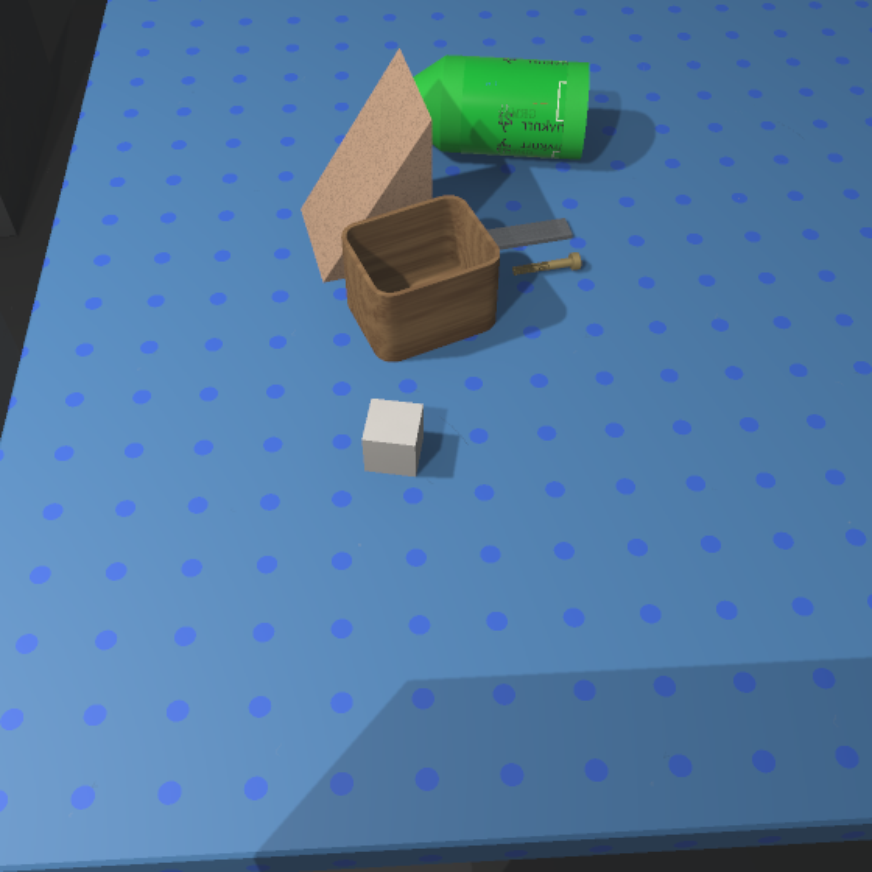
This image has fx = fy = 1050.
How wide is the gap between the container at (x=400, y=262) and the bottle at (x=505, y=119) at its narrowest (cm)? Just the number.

9.2

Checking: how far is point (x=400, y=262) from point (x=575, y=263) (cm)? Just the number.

11.2

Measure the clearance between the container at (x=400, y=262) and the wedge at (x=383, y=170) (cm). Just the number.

0.4

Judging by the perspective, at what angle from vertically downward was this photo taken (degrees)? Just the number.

37

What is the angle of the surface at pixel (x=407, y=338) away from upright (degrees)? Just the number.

0

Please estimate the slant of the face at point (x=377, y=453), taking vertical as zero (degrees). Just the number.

0

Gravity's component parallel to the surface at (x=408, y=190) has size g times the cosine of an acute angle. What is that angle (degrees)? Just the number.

0

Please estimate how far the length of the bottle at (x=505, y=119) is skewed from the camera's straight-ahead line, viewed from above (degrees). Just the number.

85

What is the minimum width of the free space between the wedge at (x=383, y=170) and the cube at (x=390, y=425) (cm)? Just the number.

12.4

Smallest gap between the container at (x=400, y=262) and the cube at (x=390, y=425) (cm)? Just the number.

5.2

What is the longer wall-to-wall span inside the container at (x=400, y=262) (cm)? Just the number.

7.5

